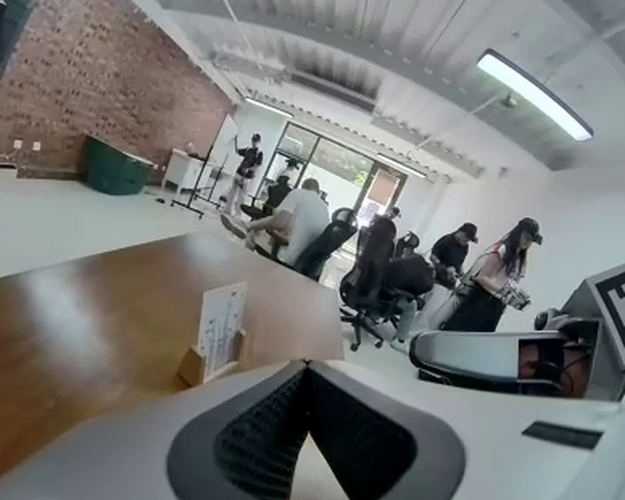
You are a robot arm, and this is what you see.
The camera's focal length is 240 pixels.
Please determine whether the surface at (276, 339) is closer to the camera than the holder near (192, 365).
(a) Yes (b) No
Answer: (b)
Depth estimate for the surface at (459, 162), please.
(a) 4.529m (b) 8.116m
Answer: (a)
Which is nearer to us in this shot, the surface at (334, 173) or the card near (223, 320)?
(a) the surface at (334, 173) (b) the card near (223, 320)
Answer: (b)
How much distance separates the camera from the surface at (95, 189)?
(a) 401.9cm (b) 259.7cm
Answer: (b)
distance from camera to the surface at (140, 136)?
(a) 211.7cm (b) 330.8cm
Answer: (b)
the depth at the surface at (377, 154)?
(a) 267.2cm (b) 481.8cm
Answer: (b)
